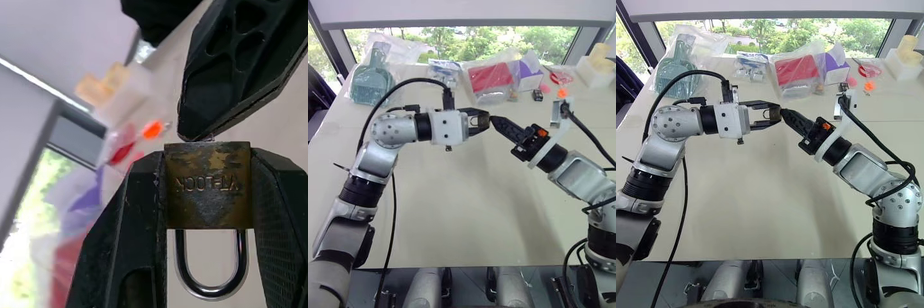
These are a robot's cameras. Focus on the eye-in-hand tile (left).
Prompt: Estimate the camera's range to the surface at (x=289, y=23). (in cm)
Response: 8.8 cm

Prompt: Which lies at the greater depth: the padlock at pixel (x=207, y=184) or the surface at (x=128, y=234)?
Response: The padlock at pixel (x=207, y=184)

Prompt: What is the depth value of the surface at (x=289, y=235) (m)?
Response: 0.064 m

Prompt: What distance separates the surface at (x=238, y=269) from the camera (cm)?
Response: 11.2 cm

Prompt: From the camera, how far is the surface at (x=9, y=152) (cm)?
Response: 91.1 cm

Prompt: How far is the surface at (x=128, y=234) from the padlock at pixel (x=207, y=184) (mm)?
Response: 36 mm

